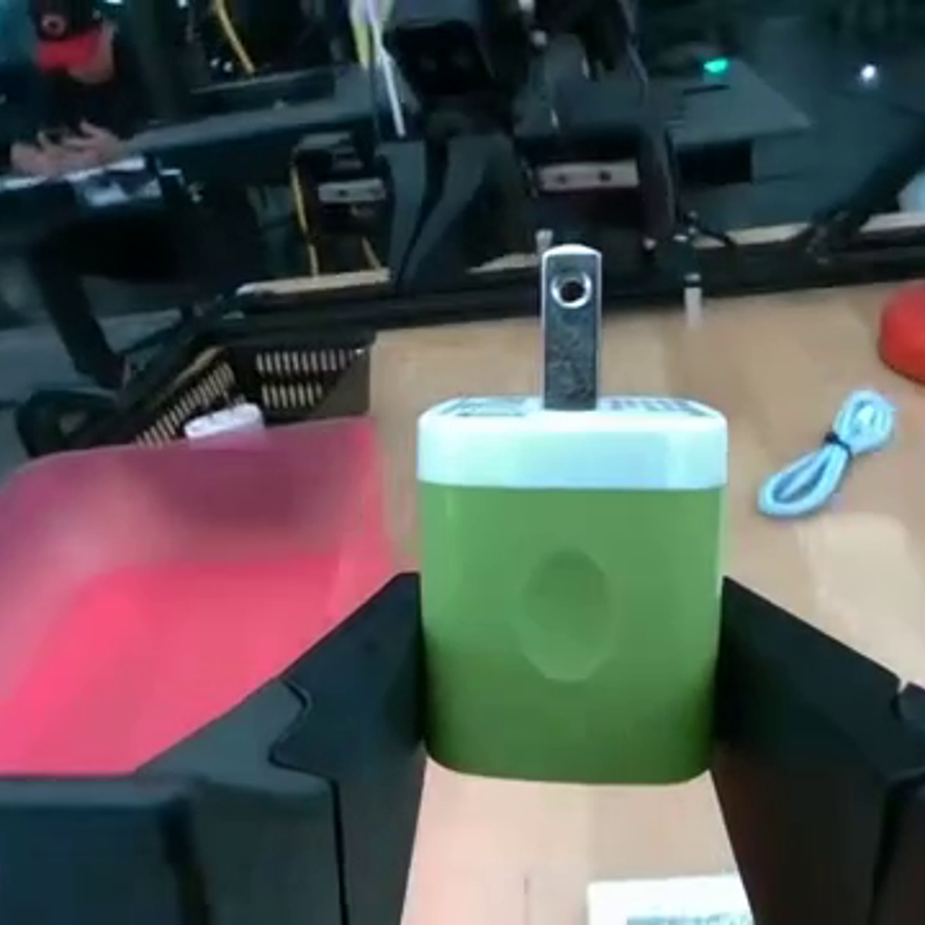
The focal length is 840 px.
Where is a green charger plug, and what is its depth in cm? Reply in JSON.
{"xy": [569, 617], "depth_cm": 8.7}
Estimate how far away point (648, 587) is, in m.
0.086
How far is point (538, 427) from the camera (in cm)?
8.6
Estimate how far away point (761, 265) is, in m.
0.647
